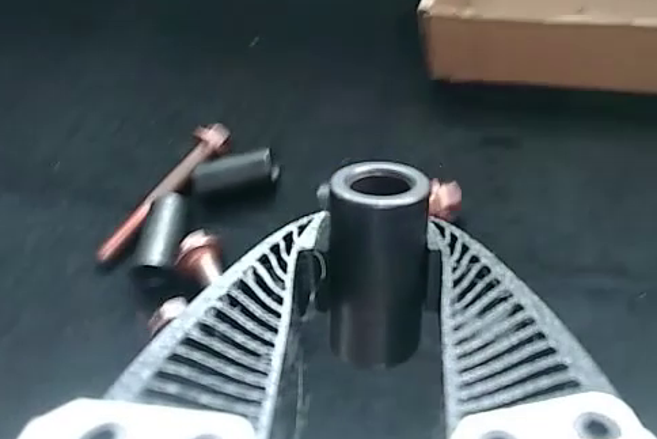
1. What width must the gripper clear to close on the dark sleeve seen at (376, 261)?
2.0 centimeters
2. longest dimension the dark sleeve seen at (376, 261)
4.1 centimeters
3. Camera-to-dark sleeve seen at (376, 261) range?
11.6 centimeters
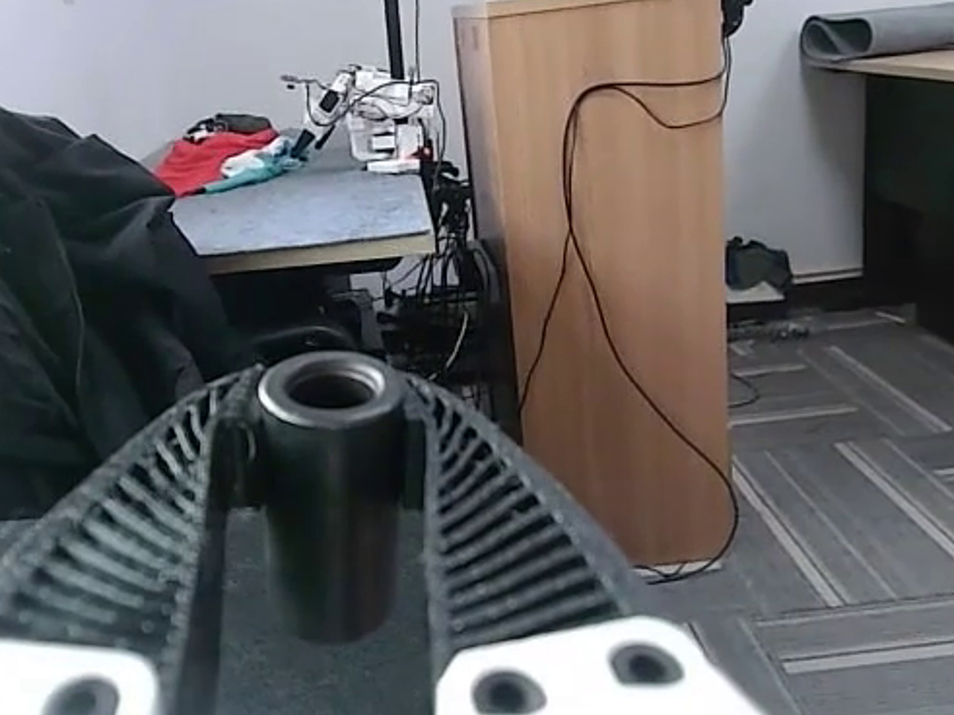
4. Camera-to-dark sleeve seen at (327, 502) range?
12.1 centimeters
